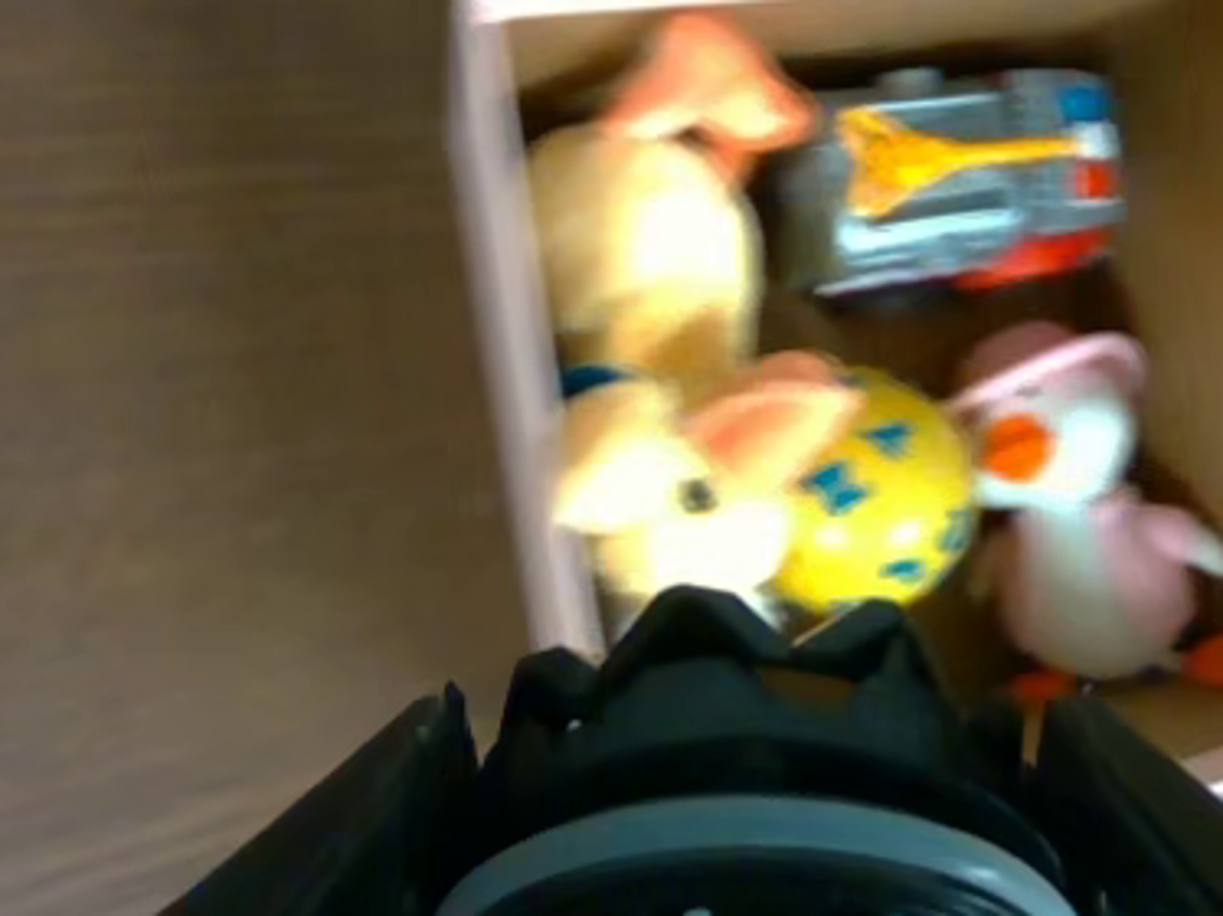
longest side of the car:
3.3 in.
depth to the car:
10.2 in.
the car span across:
2.1 in.
